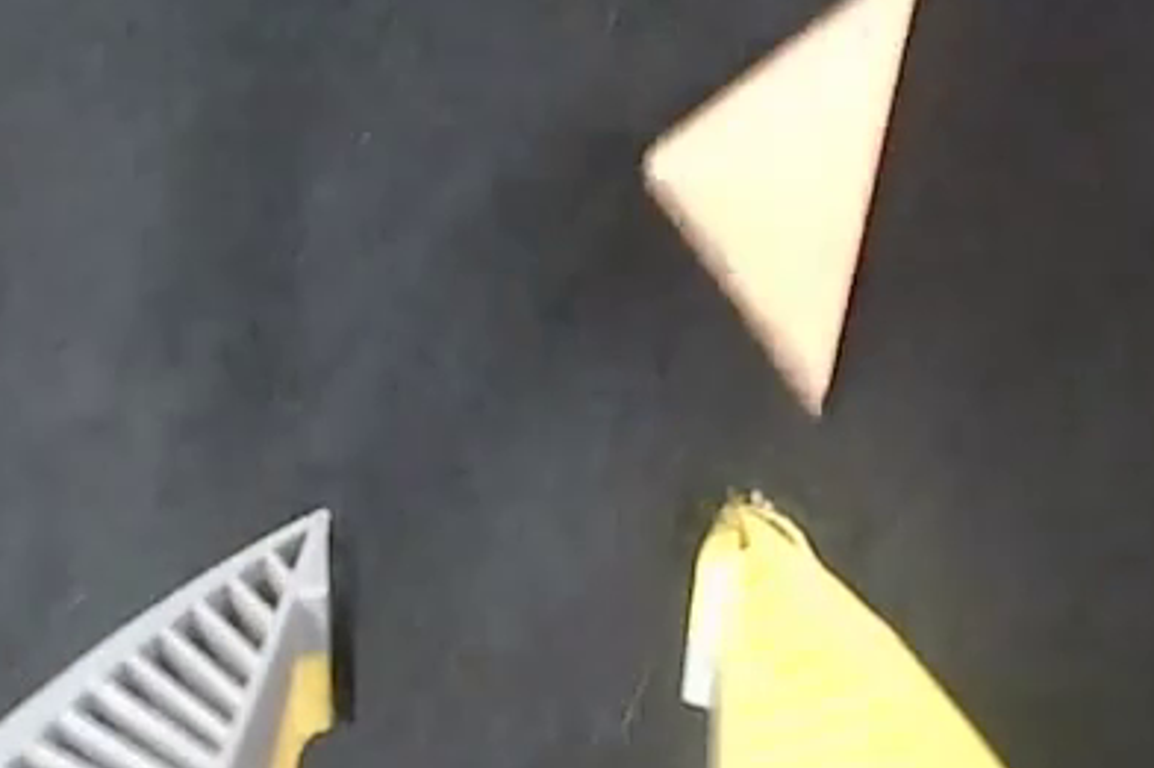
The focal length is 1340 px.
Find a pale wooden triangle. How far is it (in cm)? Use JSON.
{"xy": [799, 175], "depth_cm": 14.8}
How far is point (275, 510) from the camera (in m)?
0.164
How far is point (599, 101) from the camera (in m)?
0.149
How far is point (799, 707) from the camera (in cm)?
9.8
